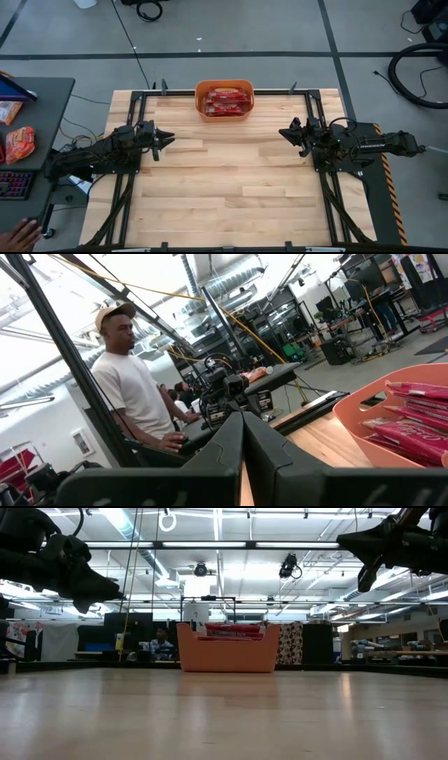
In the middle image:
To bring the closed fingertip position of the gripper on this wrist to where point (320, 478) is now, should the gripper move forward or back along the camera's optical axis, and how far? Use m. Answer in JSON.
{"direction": "back", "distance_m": 0.070}

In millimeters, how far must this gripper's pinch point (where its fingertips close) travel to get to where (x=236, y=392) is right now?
508

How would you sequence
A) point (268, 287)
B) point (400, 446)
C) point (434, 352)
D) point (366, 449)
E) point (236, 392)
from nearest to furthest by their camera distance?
point (400, 446), point (366, 449), point (236, 392), point (434, 352), point (268, 287)

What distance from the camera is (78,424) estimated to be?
13.028 ft

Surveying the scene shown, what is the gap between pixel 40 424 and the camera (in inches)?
148.85

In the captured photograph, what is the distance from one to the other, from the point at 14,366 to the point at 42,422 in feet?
3.286

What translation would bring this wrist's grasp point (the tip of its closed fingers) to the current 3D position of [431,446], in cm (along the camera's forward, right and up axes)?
(16.5, 24.6, -6.2)

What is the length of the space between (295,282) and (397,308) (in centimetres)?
215.3

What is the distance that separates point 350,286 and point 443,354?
1.979 m

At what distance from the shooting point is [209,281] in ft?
15.069

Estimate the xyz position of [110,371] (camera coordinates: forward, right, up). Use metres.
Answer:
(0.961, -0.478, 0.042)

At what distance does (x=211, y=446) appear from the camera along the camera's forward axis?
0.227 ft

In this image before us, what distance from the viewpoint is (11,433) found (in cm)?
360.3

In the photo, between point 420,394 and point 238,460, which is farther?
point 420,394

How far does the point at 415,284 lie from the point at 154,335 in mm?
4292

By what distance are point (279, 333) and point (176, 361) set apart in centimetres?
236.4

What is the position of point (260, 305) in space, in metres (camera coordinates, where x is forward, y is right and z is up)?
(5.121, 0.869, 1.713)

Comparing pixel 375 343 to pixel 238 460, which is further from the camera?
pixel 375 343

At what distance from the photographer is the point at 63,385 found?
4014 millimetres

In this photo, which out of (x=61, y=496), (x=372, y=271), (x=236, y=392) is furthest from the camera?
(x=372, y=271)

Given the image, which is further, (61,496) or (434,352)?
(434,352)

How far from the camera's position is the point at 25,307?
284.4cm

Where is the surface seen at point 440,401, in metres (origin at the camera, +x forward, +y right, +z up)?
(0.297, 0.289, -0.028)

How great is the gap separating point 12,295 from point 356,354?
507.8cm

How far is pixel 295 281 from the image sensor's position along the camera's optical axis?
5.065 meters

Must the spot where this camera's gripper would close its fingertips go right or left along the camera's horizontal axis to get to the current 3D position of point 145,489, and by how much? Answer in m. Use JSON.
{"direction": "left", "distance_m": 0.023}

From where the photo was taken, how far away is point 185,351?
15.952 feet
